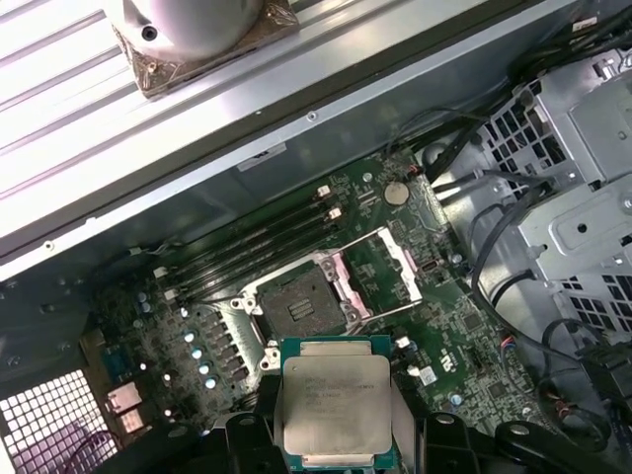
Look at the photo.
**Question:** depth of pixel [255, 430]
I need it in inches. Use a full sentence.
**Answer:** From the look of it, pixel [255, 430] is 4.2 inches from the camera.

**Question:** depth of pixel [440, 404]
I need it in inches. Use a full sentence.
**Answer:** From the look of it, pixel [440, 404] is 12.5 inches from the camera.

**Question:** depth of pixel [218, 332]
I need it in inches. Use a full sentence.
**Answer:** From the look of it, pixel [218, 332] is 12.5 inches from the camera.

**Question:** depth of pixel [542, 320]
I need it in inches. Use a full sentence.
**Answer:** From the look of it, pixel [542, 320] is 13.1 inches from the camera.

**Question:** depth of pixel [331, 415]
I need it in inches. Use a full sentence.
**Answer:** From the look of it, pixel [331, 415] is 6.0 inches from the camera.

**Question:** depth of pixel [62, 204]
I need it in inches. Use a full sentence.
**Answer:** From the look of it, pixel [62, 204] is 14.1 inches from the camera.

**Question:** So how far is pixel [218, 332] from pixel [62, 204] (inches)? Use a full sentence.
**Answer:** Measured in 3D, the distance from pixel [218, 332] to pixel [62, 204] is 7.6 inches.

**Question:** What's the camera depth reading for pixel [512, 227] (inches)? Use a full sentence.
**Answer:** From the look of it, pixel [512, 227] is 10.0 inches from the camera.

